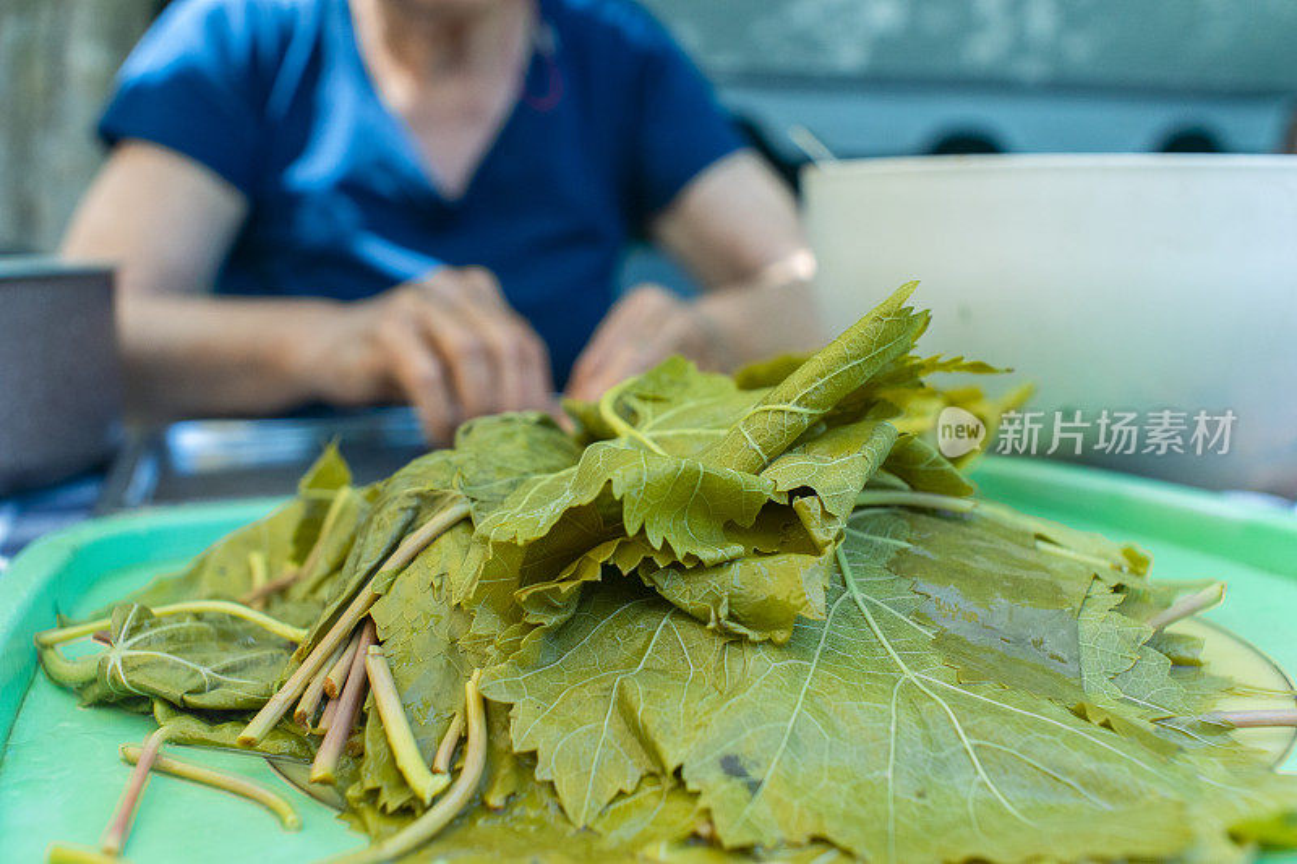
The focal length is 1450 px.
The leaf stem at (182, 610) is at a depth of 381 millimeters.
